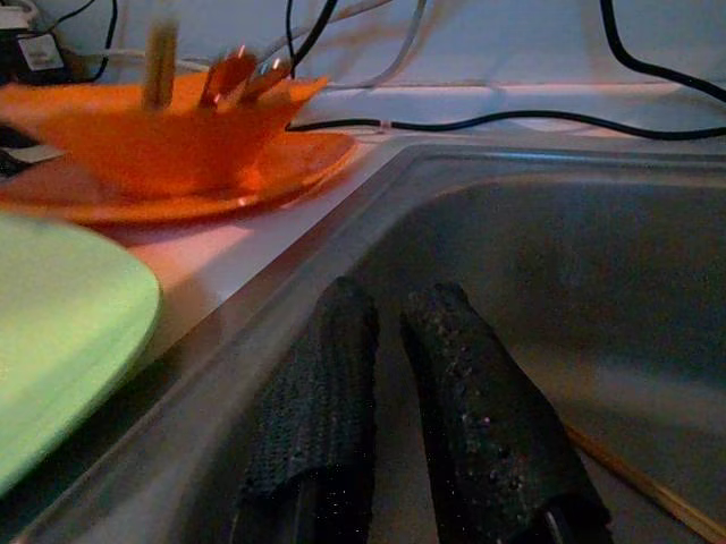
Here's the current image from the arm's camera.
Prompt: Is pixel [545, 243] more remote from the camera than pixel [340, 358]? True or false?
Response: true

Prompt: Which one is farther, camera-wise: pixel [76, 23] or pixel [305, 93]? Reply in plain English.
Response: Seen from the camera, of pixel [76, 23] and pixel [305, 93] the further one is pixel [76, 23].

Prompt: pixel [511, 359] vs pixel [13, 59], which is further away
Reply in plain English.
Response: As for pixel [511, 359] and pixel [13, 59], the farther away is pixel [13, 59].

